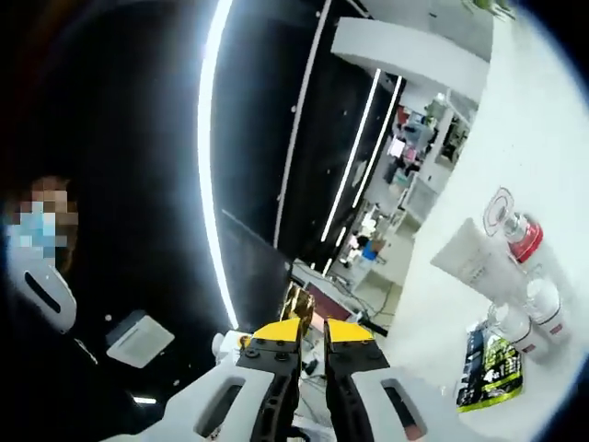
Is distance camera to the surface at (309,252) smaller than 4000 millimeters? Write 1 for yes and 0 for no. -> 0
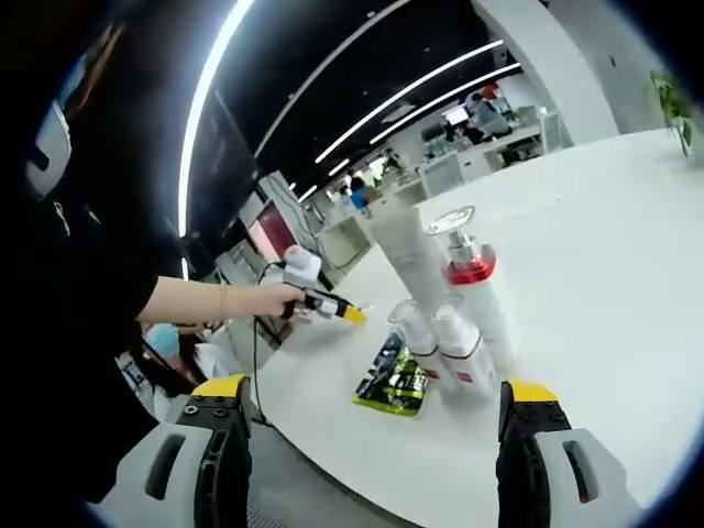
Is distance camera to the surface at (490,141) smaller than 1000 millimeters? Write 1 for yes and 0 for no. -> 0
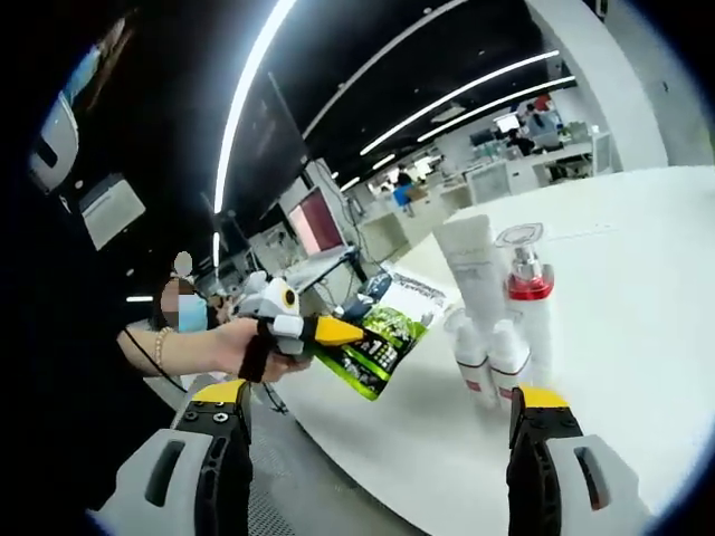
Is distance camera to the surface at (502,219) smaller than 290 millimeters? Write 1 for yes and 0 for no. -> 0
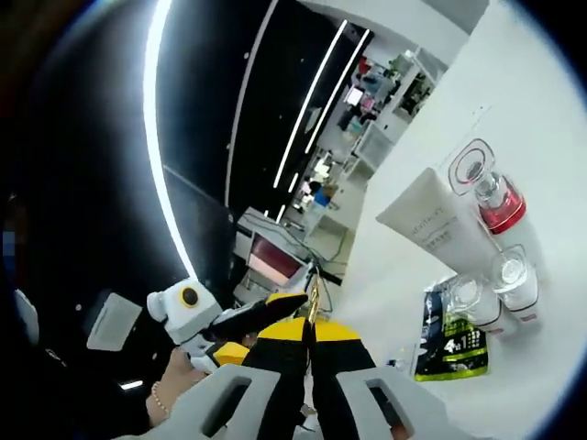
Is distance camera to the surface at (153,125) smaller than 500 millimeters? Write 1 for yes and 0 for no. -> 0
